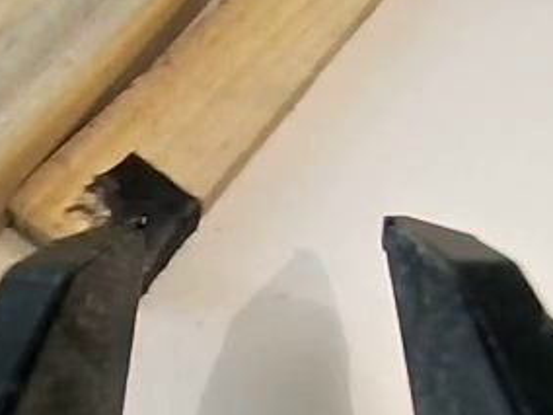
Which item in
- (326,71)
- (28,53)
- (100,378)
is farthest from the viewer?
(326,71)

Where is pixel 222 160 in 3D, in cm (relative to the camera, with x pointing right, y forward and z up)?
(-1.1, 11.9, 0.9)

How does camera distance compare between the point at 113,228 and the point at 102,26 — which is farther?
the point at 102,26

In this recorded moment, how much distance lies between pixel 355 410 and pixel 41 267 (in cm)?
6.9

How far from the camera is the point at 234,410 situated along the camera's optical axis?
0.369 feet

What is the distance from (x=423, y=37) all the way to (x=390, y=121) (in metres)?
0.029

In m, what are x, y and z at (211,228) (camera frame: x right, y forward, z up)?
(-0.014, 0.124, -0.004)

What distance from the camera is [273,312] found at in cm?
12.0

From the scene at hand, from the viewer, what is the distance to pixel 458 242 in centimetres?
8.3

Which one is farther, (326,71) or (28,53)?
(326,71)

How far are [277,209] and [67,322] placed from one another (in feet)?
0.212

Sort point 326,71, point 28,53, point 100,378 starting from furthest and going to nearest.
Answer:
point 326,71 → point 28,53 → point 100,378

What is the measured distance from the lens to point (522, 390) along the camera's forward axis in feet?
0.197

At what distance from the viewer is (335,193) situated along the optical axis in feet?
0.431

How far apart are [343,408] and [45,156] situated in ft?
0.246

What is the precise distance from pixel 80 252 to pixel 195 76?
60 millimetres

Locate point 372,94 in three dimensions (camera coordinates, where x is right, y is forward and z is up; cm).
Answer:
(2.4, 14.3, 2.8)

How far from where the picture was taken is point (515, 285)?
0.071 metres

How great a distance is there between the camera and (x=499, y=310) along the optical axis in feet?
0.221

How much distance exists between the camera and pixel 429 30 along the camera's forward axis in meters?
0.154

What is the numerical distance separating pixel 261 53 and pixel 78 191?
5.0 cm

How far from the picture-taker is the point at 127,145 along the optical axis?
0.386 ft

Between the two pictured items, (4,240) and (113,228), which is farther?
(4,240)
